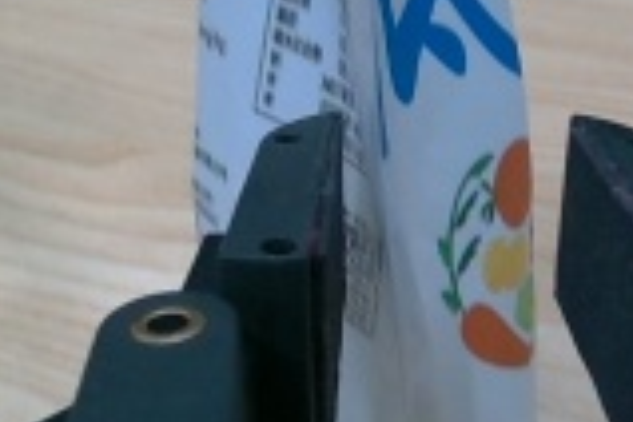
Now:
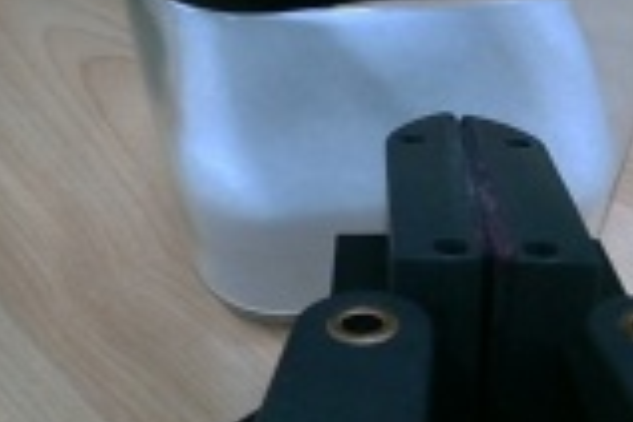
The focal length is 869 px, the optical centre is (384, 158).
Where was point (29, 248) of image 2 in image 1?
out of view
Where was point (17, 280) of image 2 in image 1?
out of view
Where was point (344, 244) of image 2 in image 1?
on the gripper
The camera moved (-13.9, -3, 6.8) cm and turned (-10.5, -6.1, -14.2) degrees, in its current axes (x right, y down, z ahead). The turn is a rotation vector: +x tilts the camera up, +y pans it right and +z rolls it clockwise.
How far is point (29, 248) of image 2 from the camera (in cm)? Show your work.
Same point in image 1: out of view, so can't triangulate
Depth by eye ≈ 15.1 cm
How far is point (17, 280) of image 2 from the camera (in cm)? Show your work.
Same point in image 1: out of view, so can't triangulate
Depth by eye ≈ 14.6 cm
